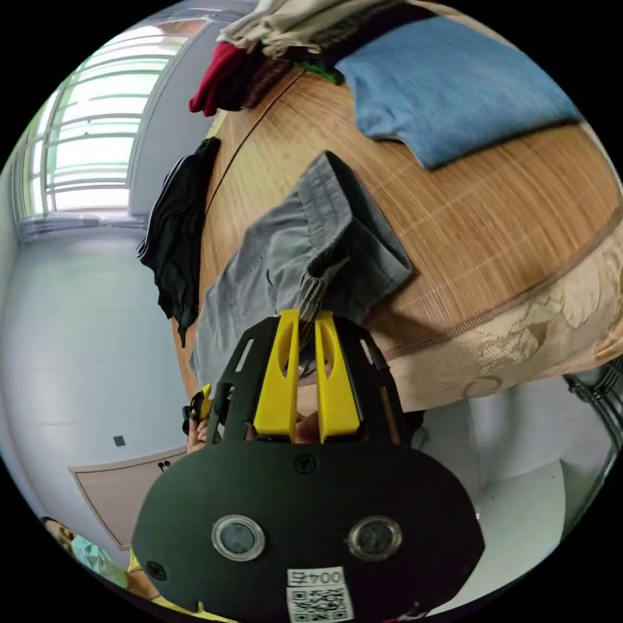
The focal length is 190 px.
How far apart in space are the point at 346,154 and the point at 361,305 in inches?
7.98

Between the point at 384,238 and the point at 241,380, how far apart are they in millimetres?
175

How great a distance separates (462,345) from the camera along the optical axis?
0.427 ft

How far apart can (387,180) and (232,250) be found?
1.239 feet

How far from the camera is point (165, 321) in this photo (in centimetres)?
154.6

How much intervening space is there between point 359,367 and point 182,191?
883mm

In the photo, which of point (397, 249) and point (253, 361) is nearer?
point (253, 361)

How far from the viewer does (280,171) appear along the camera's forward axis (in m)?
0.291

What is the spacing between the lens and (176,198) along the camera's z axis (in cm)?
56.4

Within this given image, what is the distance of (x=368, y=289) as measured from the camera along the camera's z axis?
0.577 ft

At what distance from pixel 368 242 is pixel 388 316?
7.4 centimetres

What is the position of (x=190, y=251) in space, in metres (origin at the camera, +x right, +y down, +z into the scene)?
(-0.477, -0.241, 0.635)

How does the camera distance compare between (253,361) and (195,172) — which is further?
(195,172)

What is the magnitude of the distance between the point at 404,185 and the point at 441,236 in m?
0.067

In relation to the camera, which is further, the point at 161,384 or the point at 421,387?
the point at 161,384

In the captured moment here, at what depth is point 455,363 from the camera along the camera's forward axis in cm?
13.5

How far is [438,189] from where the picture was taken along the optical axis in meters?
0.133

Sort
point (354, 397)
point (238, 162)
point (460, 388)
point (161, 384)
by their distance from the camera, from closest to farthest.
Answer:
point (354, 397) → point (460, 388) → point (238, 162) → point (161, 384)

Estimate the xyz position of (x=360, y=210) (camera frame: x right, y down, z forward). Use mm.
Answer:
(54, -111, 187)

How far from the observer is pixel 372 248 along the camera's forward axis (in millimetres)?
167

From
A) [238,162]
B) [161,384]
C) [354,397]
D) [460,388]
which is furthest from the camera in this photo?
[161,384]

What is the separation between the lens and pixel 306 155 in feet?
0.811

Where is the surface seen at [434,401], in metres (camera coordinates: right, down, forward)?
(0.123, 0.088, 0.151)
